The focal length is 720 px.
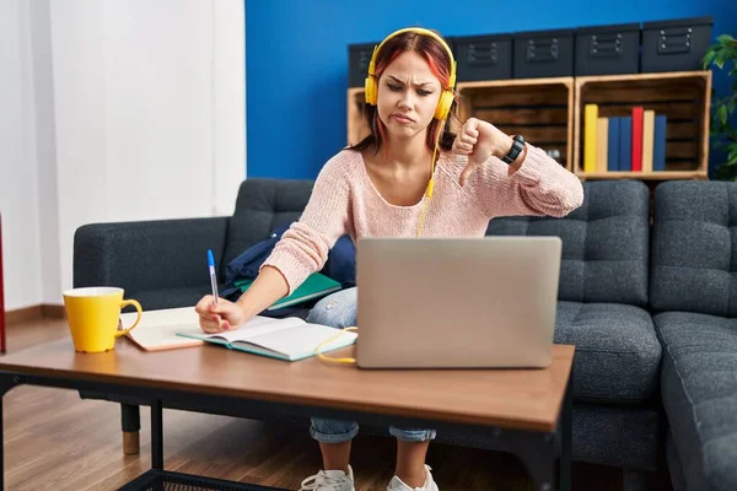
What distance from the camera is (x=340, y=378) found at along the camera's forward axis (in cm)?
84

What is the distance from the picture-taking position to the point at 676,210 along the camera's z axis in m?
2.01

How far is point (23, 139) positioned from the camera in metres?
3.61

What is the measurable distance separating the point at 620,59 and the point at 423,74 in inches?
87.4

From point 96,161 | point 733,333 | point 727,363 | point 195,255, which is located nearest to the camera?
point 727,363

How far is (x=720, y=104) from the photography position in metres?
3.13

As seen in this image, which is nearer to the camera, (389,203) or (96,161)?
(389,203)

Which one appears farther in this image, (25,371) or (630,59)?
(630,59)

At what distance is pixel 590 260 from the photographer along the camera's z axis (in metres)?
2.06

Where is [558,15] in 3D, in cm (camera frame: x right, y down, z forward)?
(92, -112, 349)

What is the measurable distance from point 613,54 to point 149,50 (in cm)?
239

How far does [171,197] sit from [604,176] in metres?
2.28

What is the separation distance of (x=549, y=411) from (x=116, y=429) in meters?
1.69

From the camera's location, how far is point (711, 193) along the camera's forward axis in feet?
6.55

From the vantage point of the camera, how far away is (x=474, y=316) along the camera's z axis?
2.79ft

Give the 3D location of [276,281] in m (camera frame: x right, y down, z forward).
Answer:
(-0.15, 0.06, 1.18)

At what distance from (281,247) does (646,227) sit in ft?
4.06

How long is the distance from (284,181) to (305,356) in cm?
163

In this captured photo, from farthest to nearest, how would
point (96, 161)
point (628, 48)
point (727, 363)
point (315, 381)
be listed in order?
1. point (96, 161)
2. point (628, 48)
3. point (727, 363)
4. point (315, 381)

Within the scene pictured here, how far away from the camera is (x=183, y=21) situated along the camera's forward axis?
12.7ft

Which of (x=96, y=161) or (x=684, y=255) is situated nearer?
(x=684, y=255)

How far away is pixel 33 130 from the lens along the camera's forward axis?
3.65m

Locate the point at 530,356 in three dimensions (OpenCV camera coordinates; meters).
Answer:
(0.20, 0.13, 0.87)
